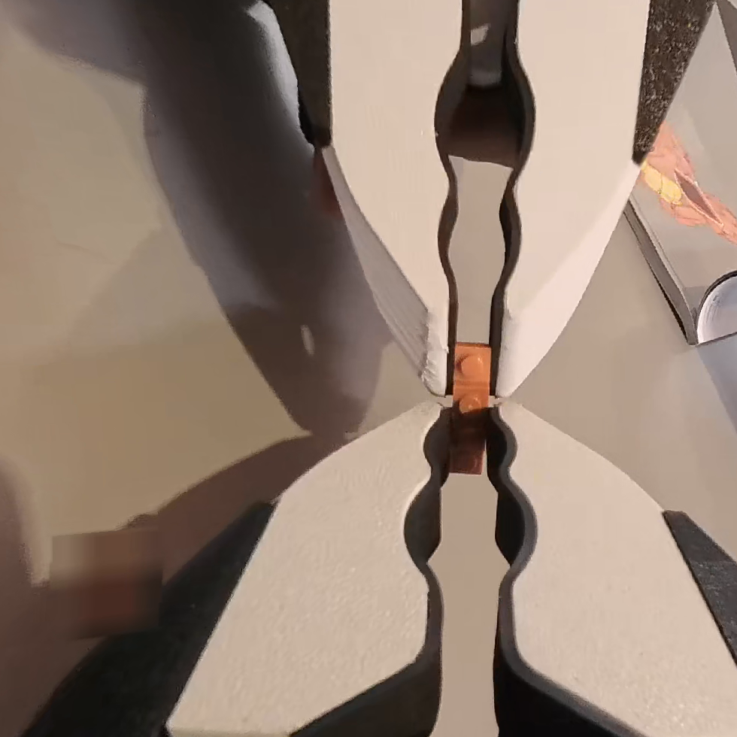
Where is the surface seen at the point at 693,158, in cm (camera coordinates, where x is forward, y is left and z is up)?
(40.8, -22.7, 14.3)

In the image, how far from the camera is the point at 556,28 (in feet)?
0.418

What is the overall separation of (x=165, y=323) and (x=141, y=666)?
0.135 m

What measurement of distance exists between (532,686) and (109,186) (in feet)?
0.633

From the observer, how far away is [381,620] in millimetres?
73

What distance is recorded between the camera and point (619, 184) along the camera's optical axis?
125 mm

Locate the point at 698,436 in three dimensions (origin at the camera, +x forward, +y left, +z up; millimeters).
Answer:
(286, -171, -36)

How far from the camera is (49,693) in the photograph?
0.141 m

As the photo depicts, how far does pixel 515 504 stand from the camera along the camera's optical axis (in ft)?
0.307

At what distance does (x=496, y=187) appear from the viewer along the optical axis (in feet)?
0.969

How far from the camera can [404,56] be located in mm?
131

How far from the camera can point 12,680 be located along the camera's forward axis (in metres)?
0.140

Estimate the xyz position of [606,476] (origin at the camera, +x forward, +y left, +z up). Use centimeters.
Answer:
(9.7, -4.1, -1.9)

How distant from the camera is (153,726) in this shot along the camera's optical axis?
0.064 meters
